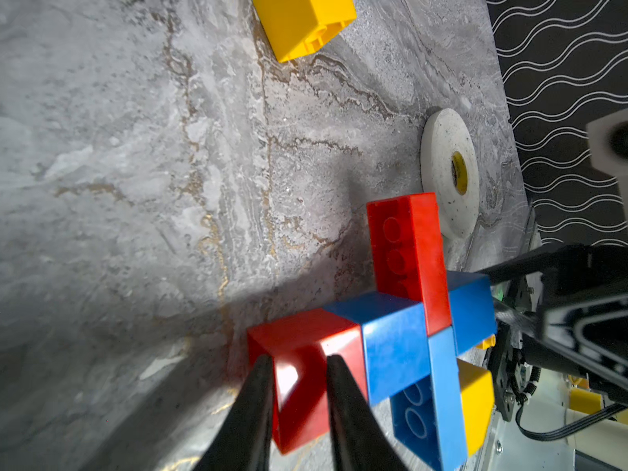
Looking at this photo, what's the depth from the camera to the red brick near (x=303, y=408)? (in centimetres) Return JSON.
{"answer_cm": 9.4}
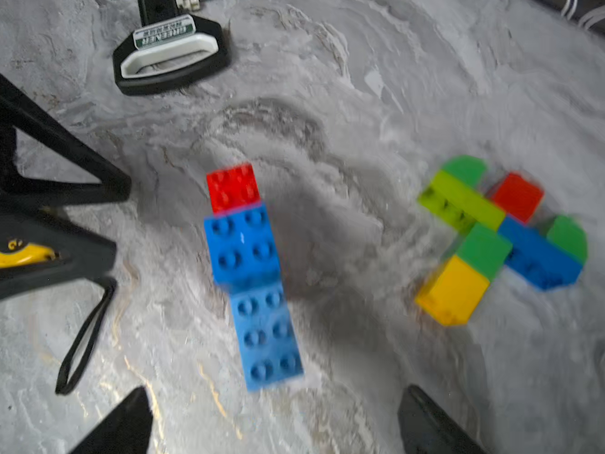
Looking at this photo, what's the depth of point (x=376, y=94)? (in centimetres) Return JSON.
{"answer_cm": 35.0}
